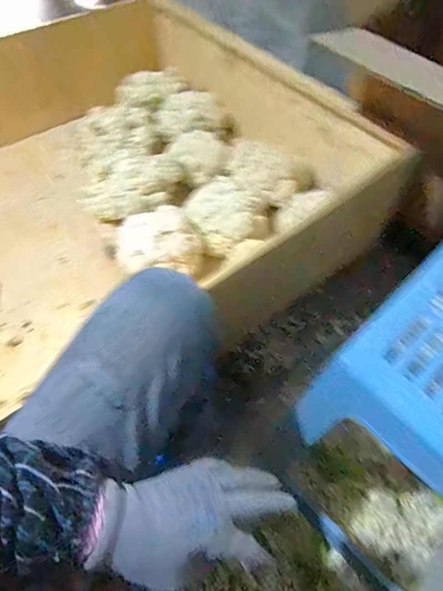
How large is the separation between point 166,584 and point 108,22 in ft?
4.24

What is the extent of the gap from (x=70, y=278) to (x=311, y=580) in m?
0.74

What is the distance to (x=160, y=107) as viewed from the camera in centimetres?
124.7

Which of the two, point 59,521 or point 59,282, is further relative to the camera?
point 59,282

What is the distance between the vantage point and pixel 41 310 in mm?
877

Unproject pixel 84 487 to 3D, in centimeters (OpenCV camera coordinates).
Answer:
(-11.0, 15.4, 33.6)

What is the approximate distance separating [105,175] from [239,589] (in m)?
0.92

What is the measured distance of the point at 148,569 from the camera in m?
0.32

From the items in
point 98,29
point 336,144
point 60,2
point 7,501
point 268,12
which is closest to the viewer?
point 7,501

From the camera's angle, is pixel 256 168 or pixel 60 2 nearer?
pixel 256 168

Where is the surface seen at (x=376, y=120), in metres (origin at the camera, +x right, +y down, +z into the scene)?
(0.363, -0.410, 0.982)

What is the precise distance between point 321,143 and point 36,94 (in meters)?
0.80

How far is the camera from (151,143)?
1.16 metres

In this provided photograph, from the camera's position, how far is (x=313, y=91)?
3.398 feet

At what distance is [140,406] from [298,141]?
89.1 centimetres

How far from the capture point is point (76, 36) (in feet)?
3.69

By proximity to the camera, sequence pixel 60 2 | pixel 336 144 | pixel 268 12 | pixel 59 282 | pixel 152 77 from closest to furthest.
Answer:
pixel 59 282
pixel 336 144
pixel 152 77
pixel 268 12
pixel 60 2

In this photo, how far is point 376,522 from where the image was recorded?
2.461 feet

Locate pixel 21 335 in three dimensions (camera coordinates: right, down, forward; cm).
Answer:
(-40.4, 8.1, 84.6)

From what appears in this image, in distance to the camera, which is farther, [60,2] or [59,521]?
[60,2]

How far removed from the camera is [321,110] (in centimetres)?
103.9

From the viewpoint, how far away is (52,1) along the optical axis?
2248 mm

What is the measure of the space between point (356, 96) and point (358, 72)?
0.166 feet
